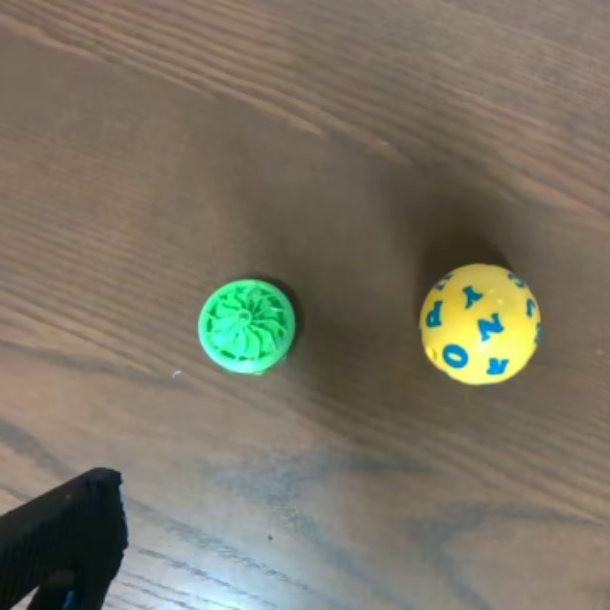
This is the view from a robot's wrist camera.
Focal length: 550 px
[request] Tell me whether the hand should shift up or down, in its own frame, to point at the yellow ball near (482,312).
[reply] down
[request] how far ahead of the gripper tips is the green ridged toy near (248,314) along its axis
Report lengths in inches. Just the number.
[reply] 7.6
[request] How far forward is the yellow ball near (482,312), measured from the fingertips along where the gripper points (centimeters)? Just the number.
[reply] 17.2
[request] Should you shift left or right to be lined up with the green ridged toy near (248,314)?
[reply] left
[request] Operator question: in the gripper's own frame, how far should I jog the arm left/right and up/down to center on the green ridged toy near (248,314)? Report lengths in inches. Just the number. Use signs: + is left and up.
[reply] 2.8, -2.5
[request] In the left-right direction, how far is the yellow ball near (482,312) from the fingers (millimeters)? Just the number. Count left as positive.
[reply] -51
